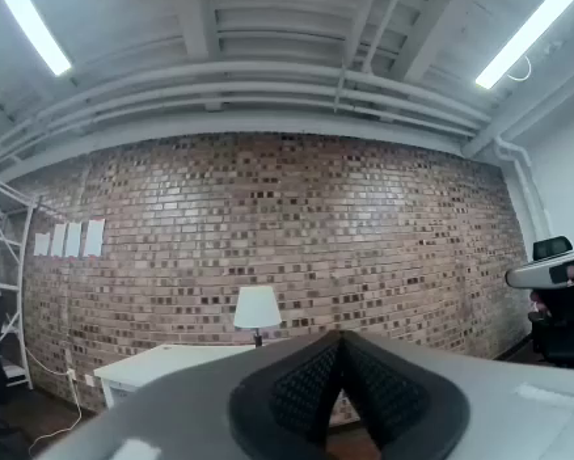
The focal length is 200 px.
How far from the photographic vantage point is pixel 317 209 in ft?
4.803

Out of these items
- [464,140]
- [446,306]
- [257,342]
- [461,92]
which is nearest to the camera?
[257,342]

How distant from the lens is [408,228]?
1423 millimetres

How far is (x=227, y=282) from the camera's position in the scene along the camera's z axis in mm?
1314

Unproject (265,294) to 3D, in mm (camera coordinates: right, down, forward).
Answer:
(-102, 283, 871)

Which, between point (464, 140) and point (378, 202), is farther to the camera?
point (464, 140)

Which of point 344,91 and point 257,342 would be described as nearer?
point 257,342

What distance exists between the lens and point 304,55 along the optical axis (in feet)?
4.795

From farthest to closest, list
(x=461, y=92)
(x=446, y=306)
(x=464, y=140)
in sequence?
(x=464, y=140) > (x=461, y=92) > (x=446, y=306)

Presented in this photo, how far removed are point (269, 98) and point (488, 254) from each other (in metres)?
2.576

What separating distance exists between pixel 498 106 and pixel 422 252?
2.233 m

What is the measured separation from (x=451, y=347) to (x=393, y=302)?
0.726 metres

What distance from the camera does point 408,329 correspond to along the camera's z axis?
1188 millimetres

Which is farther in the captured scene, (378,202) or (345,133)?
(345,133)

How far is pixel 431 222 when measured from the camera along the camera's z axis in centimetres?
144.3

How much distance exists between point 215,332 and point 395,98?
7.423 feet

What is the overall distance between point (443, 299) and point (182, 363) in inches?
72.69

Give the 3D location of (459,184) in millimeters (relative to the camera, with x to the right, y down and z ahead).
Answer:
(1821, -525, 1584)

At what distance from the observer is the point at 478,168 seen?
1.679 metres

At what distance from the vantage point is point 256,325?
2.579 ft

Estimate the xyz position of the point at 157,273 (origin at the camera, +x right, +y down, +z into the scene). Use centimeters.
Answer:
(-91.6, 29.1, 132.9)

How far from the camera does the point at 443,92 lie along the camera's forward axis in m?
1.435

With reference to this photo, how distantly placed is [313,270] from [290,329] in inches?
16.63
